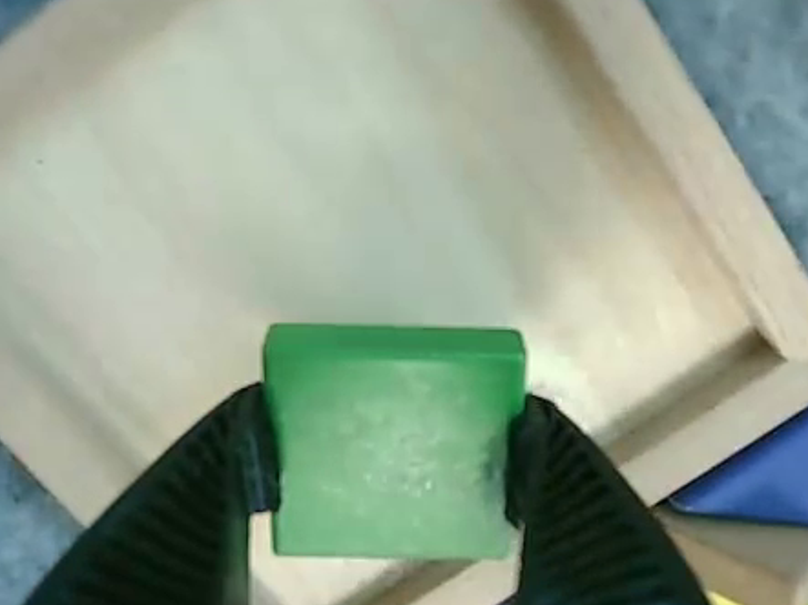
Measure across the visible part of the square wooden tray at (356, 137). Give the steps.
Physical span ≈ 12.0 cm
Edge pixels: (13, 450), (662, 38)
Span in pixels = sqrt((662 - 13)^2 + (450 - 38)^2) = 769 px
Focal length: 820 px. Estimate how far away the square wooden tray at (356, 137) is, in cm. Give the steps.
Distance = focal length * physical span / span in pixels = 820 * 12.0 / 769 = 12.8 cm
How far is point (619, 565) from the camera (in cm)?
8.8
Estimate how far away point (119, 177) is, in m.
0.129
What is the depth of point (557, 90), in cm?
12.9
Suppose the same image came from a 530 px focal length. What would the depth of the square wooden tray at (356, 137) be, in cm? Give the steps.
Distance = focal length * physical span / span in pixels = 530 * 12.0 / 769 = 8.3 cm
